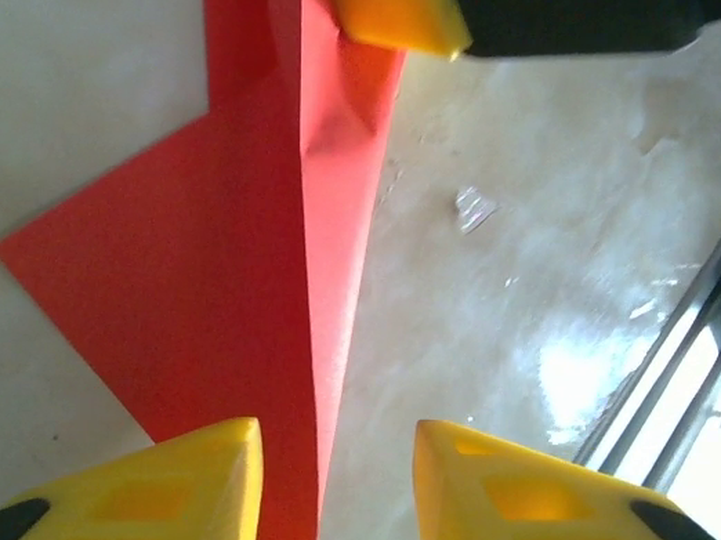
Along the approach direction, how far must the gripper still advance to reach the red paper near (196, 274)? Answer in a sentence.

The approach depth from the fingertips to the red paper near (196, 274) is about 2.6 cm.

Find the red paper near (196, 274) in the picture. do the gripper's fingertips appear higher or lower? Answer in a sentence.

In the picture, the gripper's fingertips appear lower than the red paper near (196, 274).

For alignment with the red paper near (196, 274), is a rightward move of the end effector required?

No.

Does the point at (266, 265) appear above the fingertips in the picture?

Yes.

